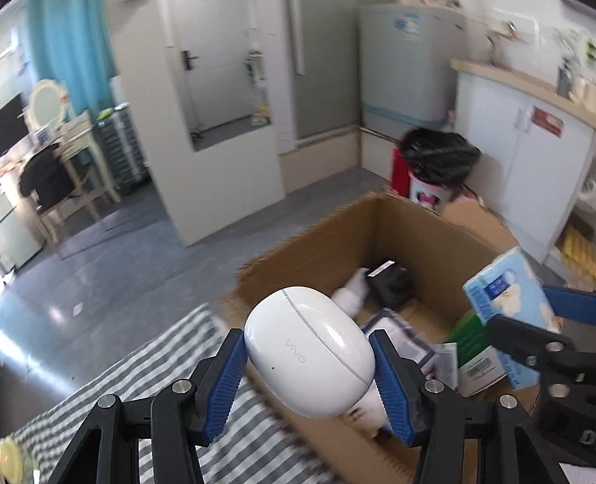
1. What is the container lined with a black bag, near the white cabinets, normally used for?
Holding rubbish
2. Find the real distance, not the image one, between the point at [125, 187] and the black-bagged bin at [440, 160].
around 218.9 centimeters
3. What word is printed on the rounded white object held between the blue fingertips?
Vivo
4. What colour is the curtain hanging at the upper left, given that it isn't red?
Blue
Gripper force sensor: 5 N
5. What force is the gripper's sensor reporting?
The gripper's sensor is reporting a force of 5 N.
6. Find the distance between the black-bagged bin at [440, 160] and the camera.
around 94.2 centimeters
